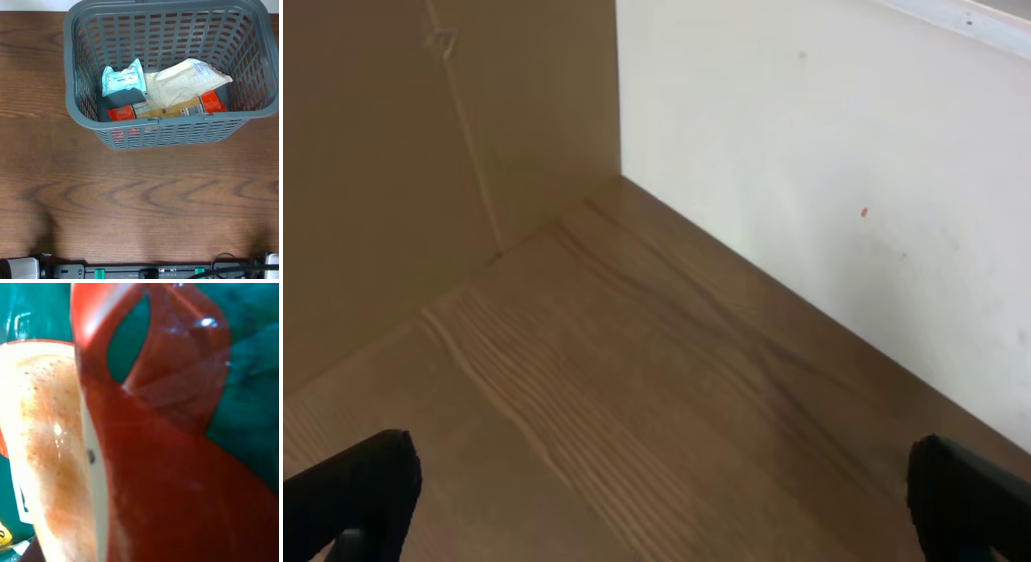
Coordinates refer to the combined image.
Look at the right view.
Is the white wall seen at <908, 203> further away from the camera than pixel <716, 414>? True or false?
false

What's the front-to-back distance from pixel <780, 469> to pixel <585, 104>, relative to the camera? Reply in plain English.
It's 0.125 metres farther away.

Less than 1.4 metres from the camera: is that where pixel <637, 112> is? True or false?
true

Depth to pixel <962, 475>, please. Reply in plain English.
0.081 metres from the camera.

